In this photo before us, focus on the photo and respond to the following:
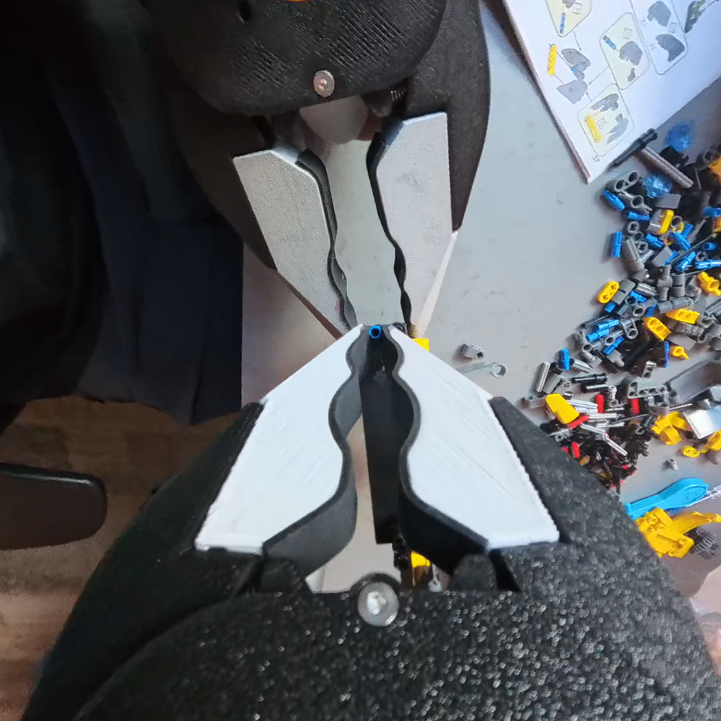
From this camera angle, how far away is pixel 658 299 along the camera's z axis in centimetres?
24.6

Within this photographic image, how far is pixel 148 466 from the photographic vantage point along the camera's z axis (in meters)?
1.095

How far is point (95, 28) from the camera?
0.817ft

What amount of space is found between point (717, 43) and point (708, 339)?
18.4 cm

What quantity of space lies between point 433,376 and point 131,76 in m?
0.313

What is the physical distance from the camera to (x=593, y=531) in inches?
2.46

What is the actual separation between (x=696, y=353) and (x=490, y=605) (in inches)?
13.02

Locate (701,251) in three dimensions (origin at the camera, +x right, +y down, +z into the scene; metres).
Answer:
(0.230, -0.073, 0.238)

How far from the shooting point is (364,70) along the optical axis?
0.103 m

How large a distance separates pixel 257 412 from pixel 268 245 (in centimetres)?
7.3

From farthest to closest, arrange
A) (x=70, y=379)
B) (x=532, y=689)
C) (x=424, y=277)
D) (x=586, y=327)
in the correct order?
(x=70, y=379), (x=586, y=327), (x=424, y=277), (x=532, y=689)

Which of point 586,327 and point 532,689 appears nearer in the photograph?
point 532,689

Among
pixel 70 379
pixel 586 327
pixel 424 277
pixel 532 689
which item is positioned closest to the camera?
pixel 532 689

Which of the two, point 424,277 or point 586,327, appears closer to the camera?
point 424,277

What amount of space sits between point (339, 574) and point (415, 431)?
318 millimetres

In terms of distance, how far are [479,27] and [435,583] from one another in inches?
7.09

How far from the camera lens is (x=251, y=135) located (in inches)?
4.61

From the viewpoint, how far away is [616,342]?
0.856 ft

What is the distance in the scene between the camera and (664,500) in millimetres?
318

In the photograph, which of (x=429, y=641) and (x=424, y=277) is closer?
(x=429, y=641)

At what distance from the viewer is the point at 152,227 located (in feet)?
1.034

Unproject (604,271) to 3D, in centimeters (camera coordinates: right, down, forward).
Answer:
(16.8, -6.1, 24.5)

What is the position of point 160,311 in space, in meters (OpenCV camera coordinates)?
(-0.175, -0.043, 0.338)
